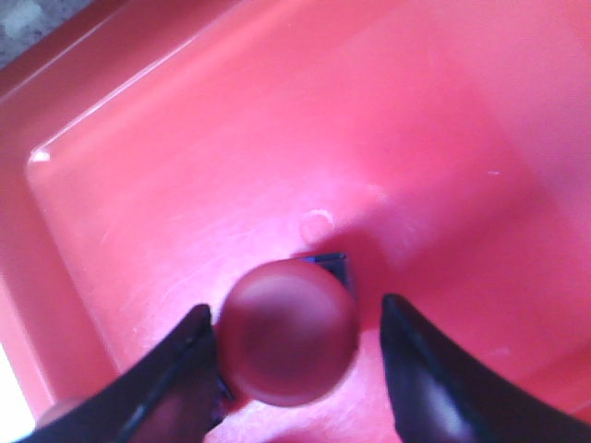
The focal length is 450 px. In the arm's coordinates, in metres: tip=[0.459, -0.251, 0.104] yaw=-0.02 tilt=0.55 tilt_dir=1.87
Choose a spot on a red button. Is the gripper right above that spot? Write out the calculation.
Red button: at (291, 333)
Going straight down, the gripper lands at: (304, 335)
Offset right in the image ~ -0.003 m
Offset up in the image ~ 0.001 m
Image right, in the arm's axes = (cos(yaw), sin(yaw)) = (cos(-0.02), sin(-0.02)) = (1.000, -0.020)
Image up, in the arm's axes = (-sin(yaw), cos(yaw)) = (0.020, 1.000)
Move = offset right * image right + offset up * image up = -0.003 * (1.000, -0.020) + 0.001 * (0.020, 1.000) = (-0.003, 0.001) m
New position = tip + move = (0.459, -0.251) + (-0.003, 0.001) = (0.456, -0.250) m
Distance to move = sqrt((-0.003)**2 + 0.001**2) = 0.003 m
Lined up (within 0.02 m)? 0.003 < 0.02, so yes
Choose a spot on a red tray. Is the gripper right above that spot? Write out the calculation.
Red tray: at (186, 138)
Going straight down, the gripper lands at: (304, 335)
Offset right in the image ~ -0.068 m
Offset up in the image ~ 0.081 m
Image right, in the arm's axes = (cos(yaw), sin(yaw)) = (cos(-0.02), sin(-0.02)) = (1.000, -0.020)
Image up, in the arm's axes = (-sin(yaw), cos(yaw)) = (0.020, 1.000)
Move = offset right * image right + offset up * image up = -0.068 * (1.000, -0.020) + 0.081 * (0.020, 1.000) = (-0.066, 0.082) m
New position = tip + move = (0.459, -0.251) + (-0.066, 0.082) = (0.393, -0.169) m
Distance to move = sqrt((-0.066)**2 + 0.082**2) = 0.105 m
Lined up (within 0.02 m)? 0.105 >= 0.02, so no
